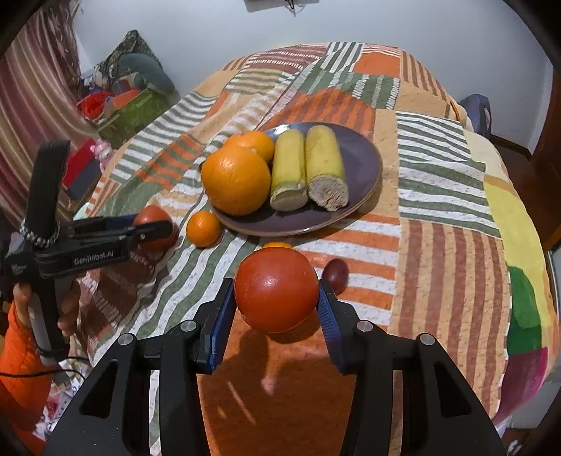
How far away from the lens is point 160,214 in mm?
205

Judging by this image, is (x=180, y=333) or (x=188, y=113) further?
(x=188, y=113)

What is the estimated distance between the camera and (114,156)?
1.191ft

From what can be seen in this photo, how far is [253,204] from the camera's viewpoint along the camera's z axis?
18.7 centimetres

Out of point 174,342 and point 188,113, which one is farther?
point 188,113

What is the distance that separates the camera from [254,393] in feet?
0.345

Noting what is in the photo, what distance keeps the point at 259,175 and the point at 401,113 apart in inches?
10.97

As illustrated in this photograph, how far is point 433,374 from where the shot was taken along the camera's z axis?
4.5 cm

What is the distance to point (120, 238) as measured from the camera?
13.1 cm

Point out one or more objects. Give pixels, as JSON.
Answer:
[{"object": "orange sleeve", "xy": [21, 368]}]

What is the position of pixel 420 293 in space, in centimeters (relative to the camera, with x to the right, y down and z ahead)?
(11.4, 4.7, 13.6)

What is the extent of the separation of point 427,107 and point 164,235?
51.3 cm

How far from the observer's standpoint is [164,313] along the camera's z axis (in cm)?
15.6

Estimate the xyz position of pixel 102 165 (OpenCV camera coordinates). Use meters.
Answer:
(-0.803, -0.315, 0.745)

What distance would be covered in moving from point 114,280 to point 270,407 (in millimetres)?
217

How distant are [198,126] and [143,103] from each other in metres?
1.326

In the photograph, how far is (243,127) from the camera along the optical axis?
32.0 cm

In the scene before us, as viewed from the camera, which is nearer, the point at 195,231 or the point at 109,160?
the point at 195,231
